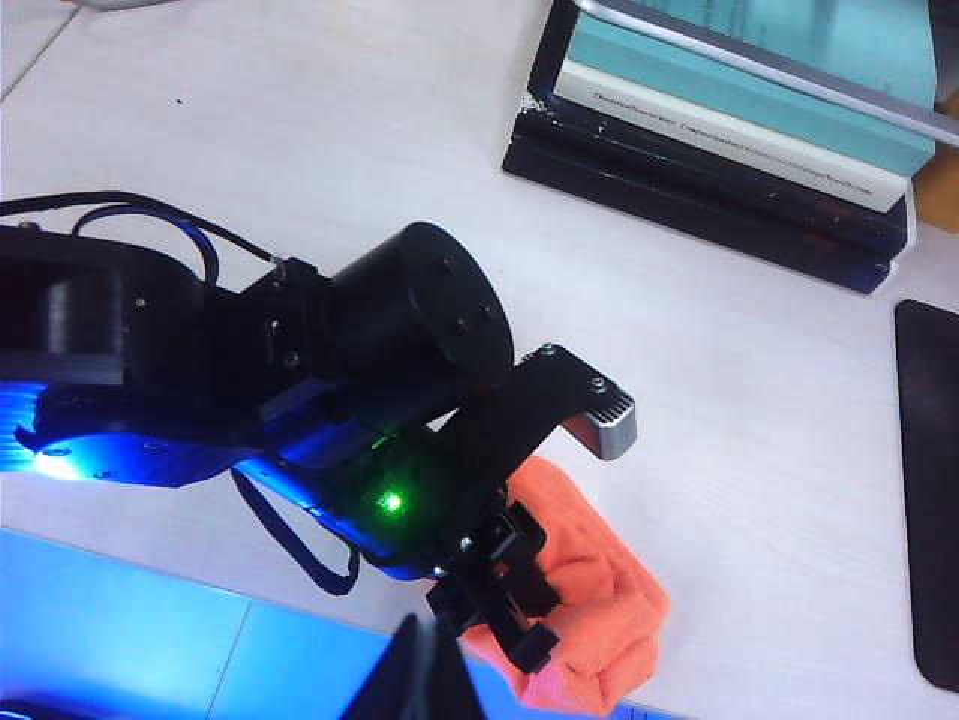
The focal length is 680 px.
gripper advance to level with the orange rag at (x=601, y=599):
164 millimeters
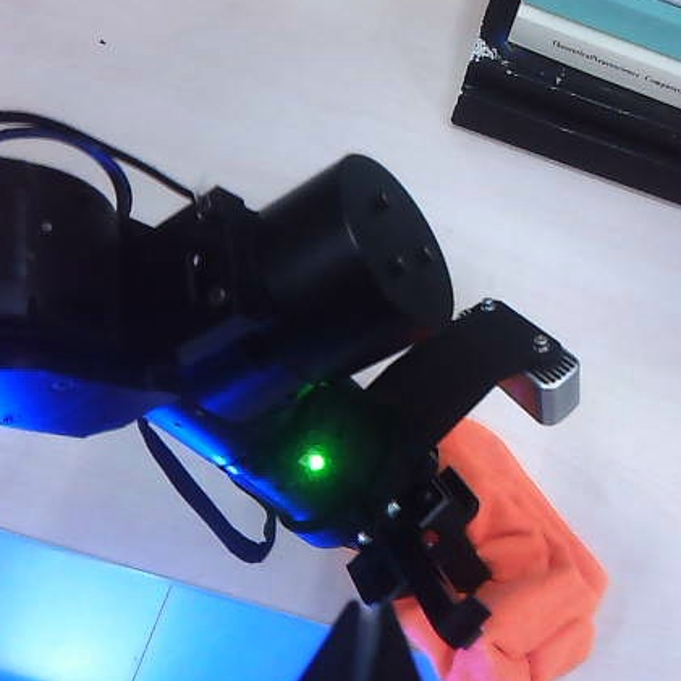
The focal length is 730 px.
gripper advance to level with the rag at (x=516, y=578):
162 millimeters
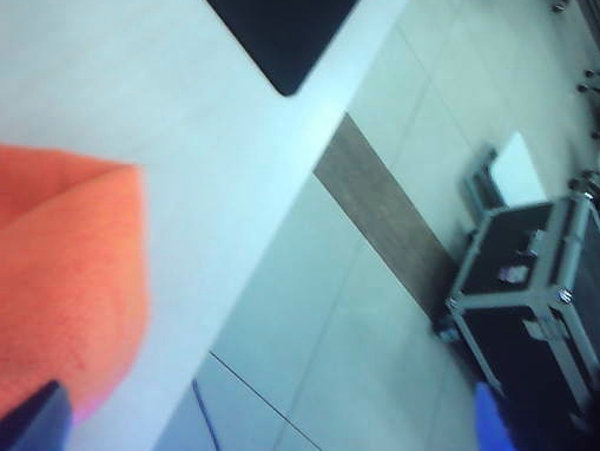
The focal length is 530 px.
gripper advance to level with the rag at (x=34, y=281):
98 millimeters
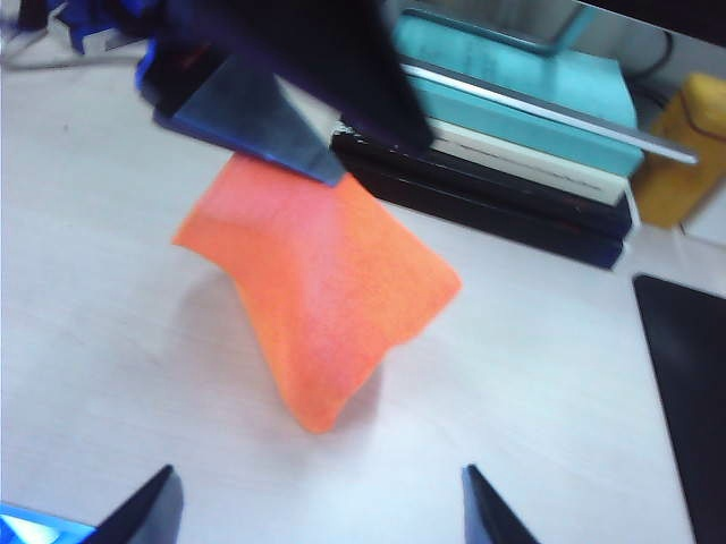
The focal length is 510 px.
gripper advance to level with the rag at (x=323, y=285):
159 millimeters
